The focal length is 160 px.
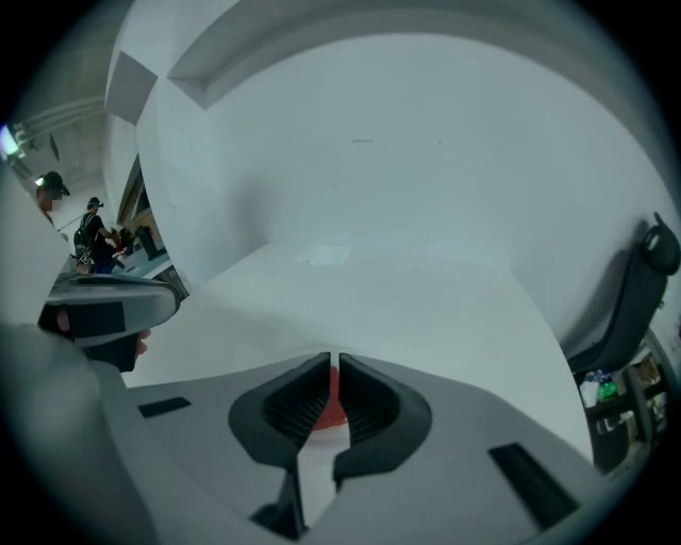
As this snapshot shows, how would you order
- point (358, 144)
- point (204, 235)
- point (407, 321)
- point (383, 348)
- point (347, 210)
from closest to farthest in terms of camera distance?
1. point (383, 348)
2. point (407, 321)
3. point (358, 144)
4. point (347, 210)
5. point (204, 235)

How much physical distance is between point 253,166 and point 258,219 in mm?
178

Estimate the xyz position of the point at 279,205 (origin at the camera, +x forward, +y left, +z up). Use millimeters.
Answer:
(458, 188, 204)

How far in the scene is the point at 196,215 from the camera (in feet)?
1.467

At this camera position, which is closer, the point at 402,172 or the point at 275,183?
the point at 402,172

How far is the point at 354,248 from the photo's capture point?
449 mm

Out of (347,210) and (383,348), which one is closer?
(383,348)

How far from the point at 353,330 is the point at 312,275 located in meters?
0.176

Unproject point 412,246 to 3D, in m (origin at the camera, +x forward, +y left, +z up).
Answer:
(0.394, -0.186, 0.067)

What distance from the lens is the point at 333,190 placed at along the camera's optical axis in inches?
15.06

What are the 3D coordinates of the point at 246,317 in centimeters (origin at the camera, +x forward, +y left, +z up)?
(26.9, 17.5, -8.5)

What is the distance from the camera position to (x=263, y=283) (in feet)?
1.162

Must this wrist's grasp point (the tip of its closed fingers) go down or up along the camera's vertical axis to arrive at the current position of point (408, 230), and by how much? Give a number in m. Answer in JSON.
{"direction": "up", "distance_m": 0.157}

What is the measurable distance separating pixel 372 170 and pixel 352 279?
0.252 m

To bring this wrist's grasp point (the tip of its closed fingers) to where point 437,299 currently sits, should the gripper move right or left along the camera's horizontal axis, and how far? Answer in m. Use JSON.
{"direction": "right", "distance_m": 0.188}

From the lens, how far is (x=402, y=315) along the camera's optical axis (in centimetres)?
25.1

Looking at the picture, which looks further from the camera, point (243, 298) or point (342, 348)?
point (243, 298)

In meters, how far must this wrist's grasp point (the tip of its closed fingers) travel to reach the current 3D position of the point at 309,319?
0.164

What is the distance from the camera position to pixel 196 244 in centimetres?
47.9

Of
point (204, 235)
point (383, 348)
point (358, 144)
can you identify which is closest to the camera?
point (383, 348)

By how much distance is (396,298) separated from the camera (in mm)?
284

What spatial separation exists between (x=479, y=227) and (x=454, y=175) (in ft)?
0.447

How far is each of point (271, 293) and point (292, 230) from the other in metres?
0.243

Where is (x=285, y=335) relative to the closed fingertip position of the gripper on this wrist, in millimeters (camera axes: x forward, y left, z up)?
(130, 79, -47)

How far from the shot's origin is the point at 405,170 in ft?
1.002

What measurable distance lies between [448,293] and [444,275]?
61mm

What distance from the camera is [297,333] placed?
238mm
